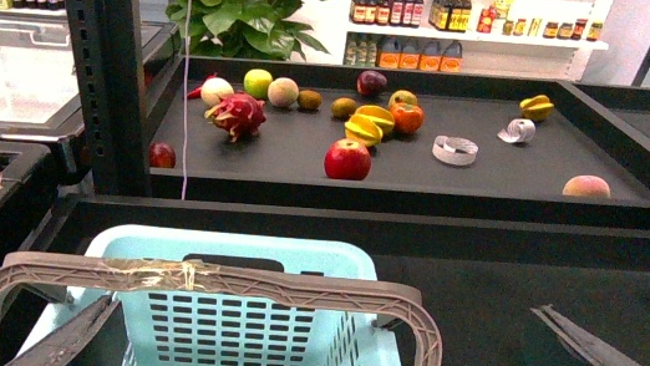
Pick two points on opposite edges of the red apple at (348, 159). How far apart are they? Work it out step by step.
Actual span ~ 9.2 cm
Opposite edges: (325, 159), (370, 159)
Apparent span = 370 - 325 = 45 px
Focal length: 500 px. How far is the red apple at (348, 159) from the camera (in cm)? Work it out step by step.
Distance = focal length * actual span / apparent span = 500 * 9.2 / 45 = 102.2 cm
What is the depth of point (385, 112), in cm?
125.1
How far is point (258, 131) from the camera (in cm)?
123.1
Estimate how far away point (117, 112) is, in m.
0.756
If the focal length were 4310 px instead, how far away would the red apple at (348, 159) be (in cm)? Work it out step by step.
Distance = focal length * actual span / apparent span = 4310 * 9.2 / 45 = 881.2 cm
